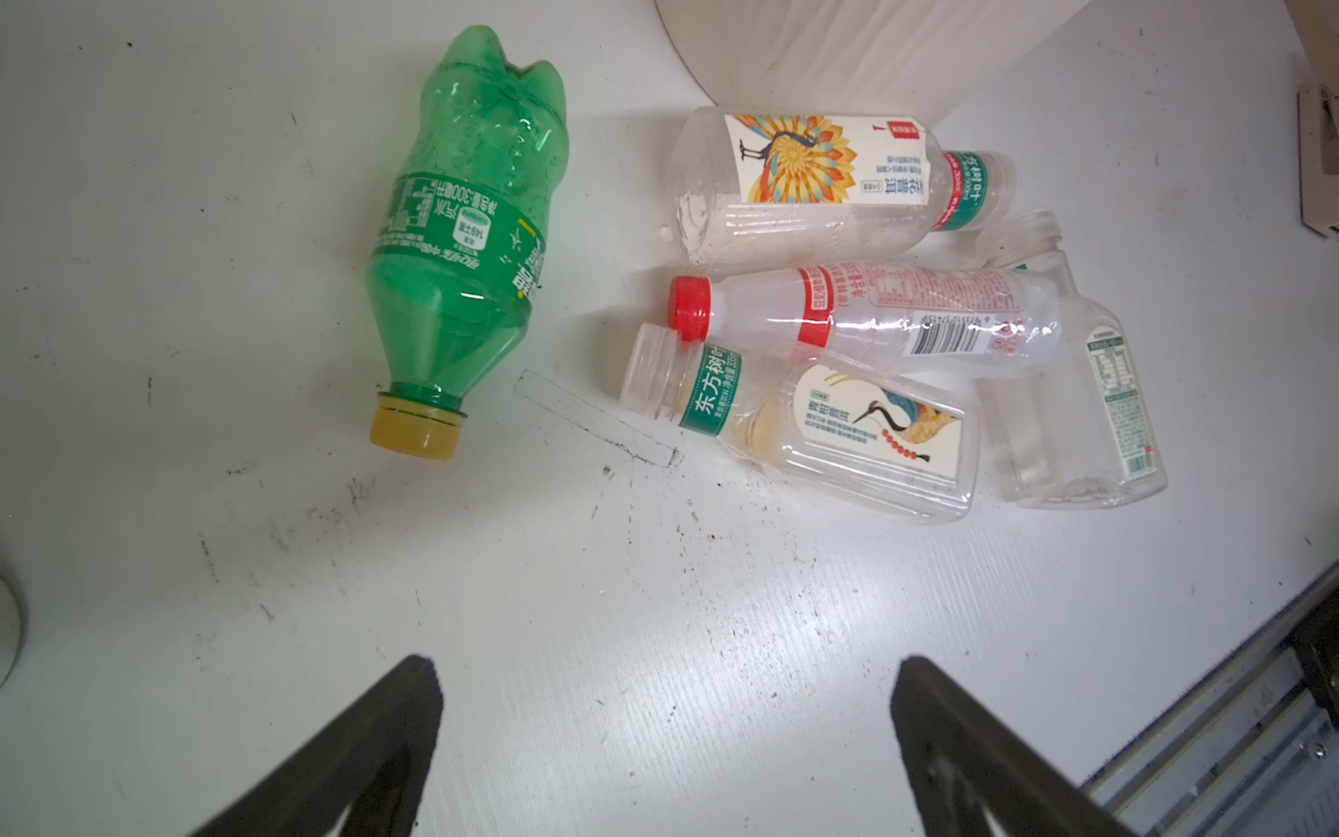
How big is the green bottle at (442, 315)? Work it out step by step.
True size ~ 15.1 cm
Edges: (406, 452), (509, 64)
Size in pixels = sqrt((509 - 406)**2 + (452 - 64)**2) = 401 px
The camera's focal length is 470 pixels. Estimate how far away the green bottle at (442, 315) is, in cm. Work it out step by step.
Depth = focal length * true size / size in pixels = 470 * 15.1 / 401 = 17.7 cm
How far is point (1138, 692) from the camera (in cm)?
30.4
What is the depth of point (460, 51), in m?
0.18
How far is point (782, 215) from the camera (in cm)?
20.8
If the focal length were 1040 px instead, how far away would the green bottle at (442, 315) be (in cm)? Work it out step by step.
Depth = focal length * true size / size in pixels = 1040 * 15.1 / 401 = 39.2 cm
